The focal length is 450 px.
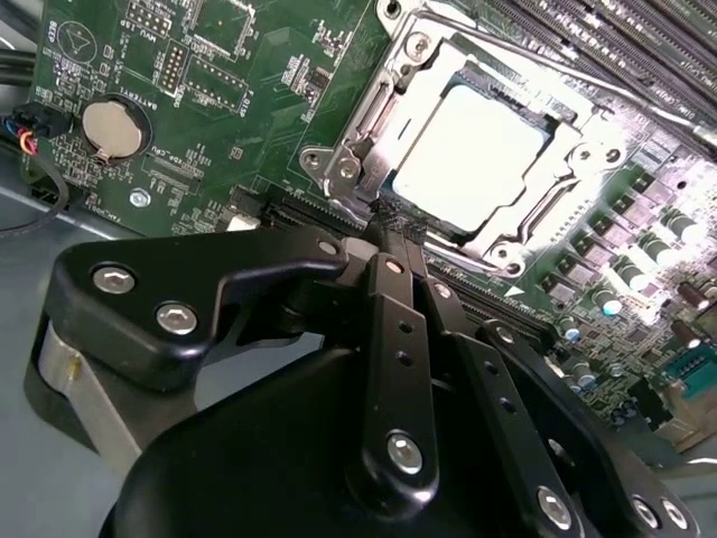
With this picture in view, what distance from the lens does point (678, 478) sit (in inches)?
7.27

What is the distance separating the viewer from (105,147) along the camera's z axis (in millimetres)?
156

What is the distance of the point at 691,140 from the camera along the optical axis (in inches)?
6.09

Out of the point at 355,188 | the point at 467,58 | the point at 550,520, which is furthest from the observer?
the point at 355,188

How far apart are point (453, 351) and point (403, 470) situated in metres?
0.040

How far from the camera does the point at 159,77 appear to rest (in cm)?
14.9

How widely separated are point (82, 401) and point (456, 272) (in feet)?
0.480

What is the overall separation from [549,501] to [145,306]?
0.069 m

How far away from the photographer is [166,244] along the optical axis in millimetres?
86

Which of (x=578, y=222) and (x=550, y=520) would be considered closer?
(x=550, y=520)

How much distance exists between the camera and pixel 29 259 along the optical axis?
14.8cm

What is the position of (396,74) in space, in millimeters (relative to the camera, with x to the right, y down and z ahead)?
(13, -62, 143)

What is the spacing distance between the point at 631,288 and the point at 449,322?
0.115 m

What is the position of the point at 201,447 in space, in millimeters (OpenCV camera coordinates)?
(-21, 24, 58)

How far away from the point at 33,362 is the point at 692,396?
0.844 feet

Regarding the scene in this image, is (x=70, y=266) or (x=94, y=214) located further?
(x=94, y=214)

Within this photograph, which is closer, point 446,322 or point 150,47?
point 446,322

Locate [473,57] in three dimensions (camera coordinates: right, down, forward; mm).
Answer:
(37, -66, 140)

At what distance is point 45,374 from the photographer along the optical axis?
0.077 metres

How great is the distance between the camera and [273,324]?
0.108m

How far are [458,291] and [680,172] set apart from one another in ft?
0.306

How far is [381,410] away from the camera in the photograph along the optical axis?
0.068m

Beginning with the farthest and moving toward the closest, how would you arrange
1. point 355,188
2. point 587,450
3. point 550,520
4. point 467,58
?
1. point 355,188
2. point 467,58
3. point 587,450
4. point 550,520
